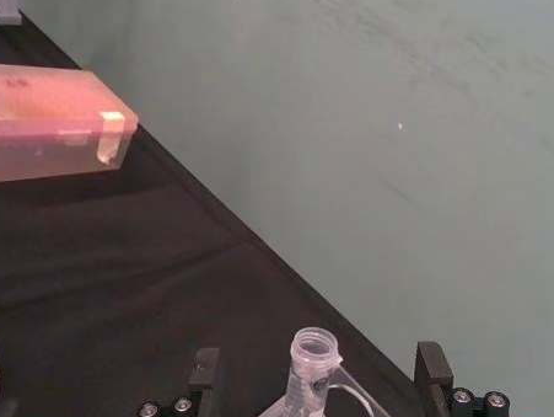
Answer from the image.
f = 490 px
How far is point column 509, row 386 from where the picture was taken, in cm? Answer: Approx. 68.1 centimeters.
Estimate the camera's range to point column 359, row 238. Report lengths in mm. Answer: Approx. 781 millimeters.
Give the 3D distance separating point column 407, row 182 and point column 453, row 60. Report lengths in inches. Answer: Approx. 7.2 inches.
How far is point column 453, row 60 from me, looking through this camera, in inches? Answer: Approx. 25.1 inches.
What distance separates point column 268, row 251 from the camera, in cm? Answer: Approx. 43.4 centimeters.
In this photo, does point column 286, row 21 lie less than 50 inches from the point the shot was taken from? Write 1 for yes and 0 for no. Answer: 1
